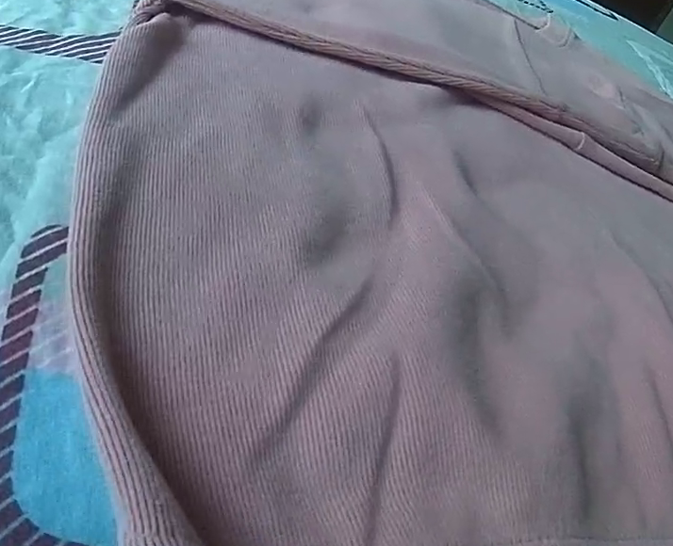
Tell me how far into the scene the point at (29,189) sits, measured from the camera.
=> ~0.217 m
Let me know the depth of the point at (11,518).
=> ~0.139 m
What's the 3D distance the point at (563,536) to the point at (628,157)?
=> ~0.322 m
Give the depth of the point at (549,76) relative to the camera.
=> ~0.470 m
distance from camera to the point at (398,266)?
=> ~0.251 m
